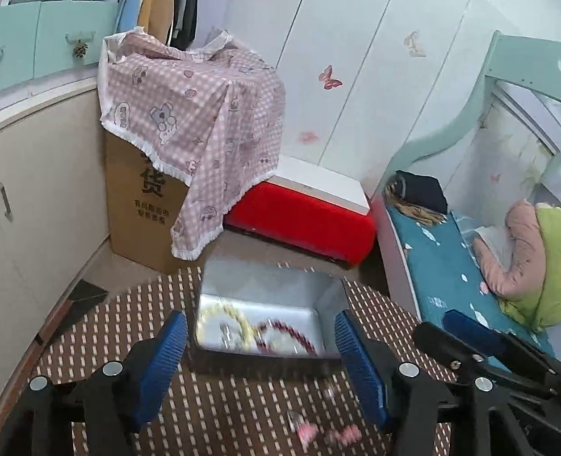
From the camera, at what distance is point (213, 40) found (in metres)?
1.065

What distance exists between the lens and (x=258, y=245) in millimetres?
1471

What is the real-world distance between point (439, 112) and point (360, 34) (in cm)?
59.6

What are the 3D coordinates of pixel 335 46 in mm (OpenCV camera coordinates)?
(290, -920, 1161)

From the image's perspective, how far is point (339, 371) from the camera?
0.268 m

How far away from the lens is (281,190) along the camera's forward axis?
128.5cm

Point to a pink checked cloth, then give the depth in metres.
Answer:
[190,102], 0.671 metres

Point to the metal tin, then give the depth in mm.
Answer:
(262, 299), 297 mm

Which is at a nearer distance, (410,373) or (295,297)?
(410,373)

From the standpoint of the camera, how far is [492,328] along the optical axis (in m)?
0.872

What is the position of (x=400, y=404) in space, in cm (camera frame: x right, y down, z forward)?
(3.5, 4.9, 6.2)

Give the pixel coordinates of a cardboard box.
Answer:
(141, 214)

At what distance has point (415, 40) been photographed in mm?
1062

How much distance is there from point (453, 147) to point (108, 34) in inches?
69.38

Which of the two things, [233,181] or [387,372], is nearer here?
[387,372]

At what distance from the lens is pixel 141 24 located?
70.2 centimetres

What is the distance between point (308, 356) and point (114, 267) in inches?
44.83

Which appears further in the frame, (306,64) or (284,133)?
(284,133)

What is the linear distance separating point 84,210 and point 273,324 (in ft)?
2.994

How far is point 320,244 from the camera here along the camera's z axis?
143.8 cm
